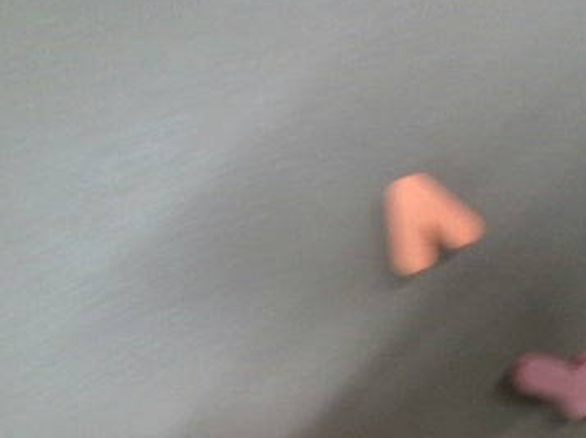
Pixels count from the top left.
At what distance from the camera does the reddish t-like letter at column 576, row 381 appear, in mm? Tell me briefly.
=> It's roughly 168 mm from the lens.
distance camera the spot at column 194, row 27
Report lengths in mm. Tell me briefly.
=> It's 177 mm away.
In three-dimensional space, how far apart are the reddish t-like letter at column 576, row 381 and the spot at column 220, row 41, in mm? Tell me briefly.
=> The distance is about 135 mm.
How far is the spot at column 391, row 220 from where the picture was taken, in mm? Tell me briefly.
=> Maybe 176 mm.
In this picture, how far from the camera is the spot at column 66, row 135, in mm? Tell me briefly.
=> It's 177 mm away.
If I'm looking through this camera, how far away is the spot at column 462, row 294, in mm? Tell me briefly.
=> About 175 mm.
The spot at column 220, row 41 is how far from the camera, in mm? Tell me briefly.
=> Estimated at 177 mm.
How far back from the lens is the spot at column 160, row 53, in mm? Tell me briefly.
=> Close to 177 mm.
